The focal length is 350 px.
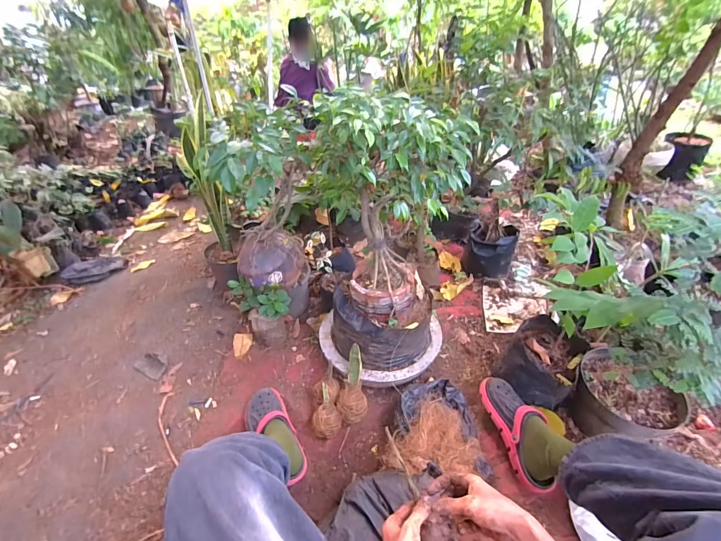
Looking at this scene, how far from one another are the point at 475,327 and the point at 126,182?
2128mm

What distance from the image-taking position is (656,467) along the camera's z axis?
0.558m

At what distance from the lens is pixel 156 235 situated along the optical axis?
1.804 metres

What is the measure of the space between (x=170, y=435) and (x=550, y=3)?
2.321 metres

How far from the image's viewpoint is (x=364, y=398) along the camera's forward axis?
92.3cm

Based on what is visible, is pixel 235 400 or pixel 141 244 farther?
pixel 141 244

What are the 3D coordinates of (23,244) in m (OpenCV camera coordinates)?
(-1.213, -0.093, 1.258)

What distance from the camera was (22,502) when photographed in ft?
2.686

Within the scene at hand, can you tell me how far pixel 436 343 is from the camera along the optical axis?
101.5cm

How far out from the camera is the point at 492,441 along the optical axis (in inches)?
34.03

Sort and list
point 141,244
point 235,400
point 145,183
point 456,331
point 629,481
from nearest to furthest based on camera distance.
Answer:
point 629,481 < point 235,400 < point 456,331 < point 141,244 < point 145,183

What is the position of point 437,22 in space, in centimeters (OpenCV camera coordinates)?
(45.0, -144.4, 201.9)

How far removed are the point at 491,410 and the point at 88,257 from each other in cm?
176.0

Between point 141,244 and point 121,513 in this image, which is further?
point 141,244

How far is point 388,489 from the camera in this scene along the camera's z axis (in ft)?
2.515

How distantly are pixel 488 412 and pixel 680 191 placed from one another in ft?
6.095

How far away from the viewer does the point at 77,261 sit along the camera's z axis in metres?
1.507

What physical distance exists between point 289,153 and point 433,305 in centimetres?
70.0

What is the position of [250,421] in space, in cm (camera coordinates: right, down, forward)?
(-28.5, 39.1, 91.3)

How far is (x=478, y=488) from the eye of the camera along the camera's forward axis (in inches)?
20.84

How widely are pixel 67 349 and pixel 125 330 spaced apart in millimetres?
175

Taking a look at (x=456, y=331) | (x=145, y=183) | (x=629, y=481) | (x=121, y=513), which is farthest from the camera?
(x=145, y=183)
